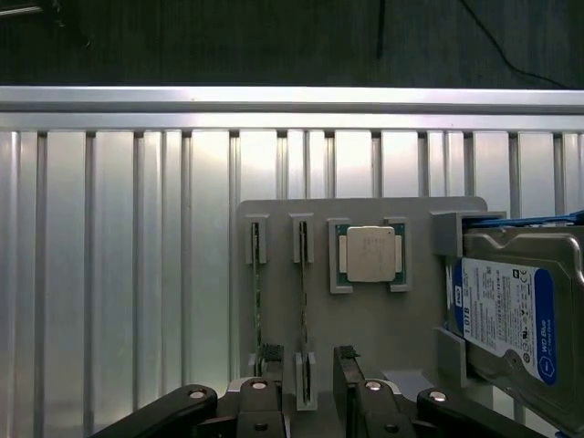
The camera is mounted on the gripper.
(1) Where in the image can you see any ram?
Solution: (303,292)
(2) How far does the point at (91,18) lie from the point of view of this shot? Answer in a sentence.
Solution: Measured from the camera, the point at (91,18) is 1.151 m away.
